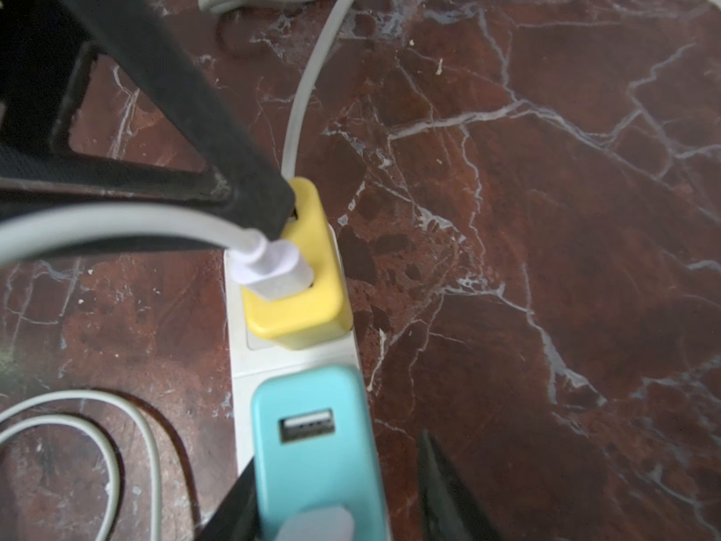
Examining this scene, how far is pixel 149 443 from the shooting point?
133 mm

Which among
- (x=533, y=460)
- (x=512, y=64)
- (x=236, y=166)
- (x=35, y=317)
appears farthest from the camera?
(x=512, y=64)

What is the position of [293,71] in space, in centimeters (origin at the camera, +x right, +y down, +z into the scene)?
(-4.4, -12.0, 19.5)

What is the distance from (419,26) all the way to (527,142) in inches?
4.01

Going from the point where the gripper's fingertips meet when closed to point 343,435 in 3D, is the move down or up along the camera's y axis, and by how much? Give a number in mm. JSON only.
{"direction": "up", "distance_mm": 17}

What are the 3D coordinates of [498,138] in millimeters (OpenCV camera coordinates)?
(77, -69, 176)

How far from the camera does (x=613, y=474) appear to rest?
0.129 metres

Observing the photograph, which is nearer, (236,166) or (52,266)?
(236,166)

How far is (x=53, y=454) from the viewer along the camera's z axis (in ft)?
0.443

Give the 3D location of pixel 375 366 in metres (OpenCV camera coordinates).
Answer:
(0.007, 0.042, 0.143)

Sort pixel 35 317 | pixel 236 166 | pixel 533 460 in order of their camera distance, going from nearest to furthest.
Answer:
pixel 236 166
pixel 533 460
pixel 35 317

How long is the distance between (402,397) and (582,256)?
0.110 metres

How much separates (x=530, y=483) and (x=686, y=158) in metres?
0.175

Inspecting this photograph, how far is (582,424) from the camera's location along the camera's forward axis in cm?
13.4

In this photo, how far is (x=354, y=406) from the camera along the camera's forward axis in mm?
71

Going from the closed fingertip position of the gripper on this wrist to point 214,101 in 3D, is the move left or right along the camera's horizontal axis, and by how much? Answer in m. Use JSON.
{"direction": "left", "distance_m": 0.024}

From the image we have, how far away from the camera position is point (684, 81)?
0.597 ft

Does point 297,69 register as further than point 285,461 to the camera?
Yes

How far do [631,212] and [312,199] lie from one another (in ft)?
0.555

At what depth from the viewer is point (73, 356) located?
5.80 inches

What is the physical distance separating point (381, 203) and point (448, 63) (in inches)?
3.92

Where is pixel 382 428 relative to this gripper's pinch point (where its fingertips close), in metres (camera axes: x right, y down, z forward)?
(0.013, 0.015, 0.041)

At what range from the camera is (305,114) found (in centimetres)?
18.5

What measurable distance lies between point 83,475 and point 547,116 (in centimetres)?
29.2

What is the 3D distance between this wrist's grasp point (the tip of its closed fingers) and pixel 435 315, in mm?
74

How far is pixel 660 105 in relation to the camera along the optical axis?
17.8 cm

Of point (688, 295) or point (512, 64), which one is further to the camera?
point (512, 64)
